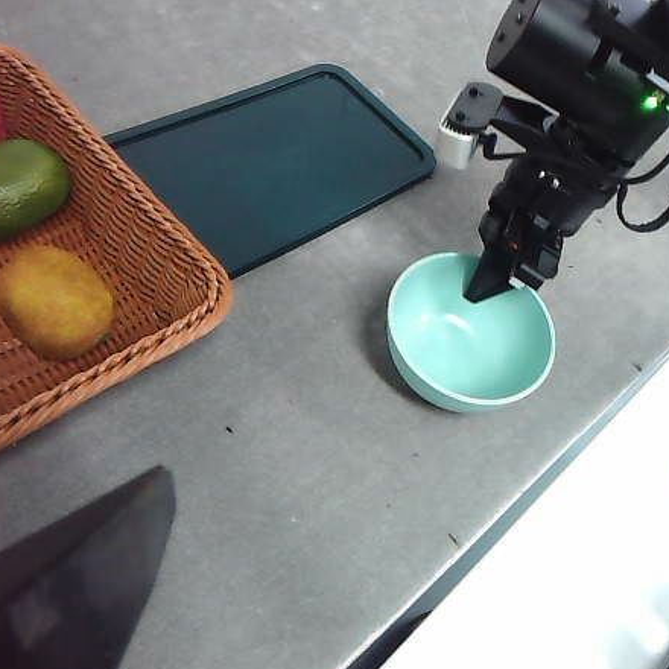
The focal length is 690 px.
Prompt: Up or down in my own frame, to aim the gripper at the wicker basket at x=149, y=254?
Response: You'd move down.

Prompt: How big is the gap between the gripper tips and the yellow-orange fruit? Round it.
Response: My estimate: 36 cm.

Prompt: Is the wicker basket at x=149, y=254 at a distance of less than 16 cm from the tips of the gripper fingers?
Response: No.

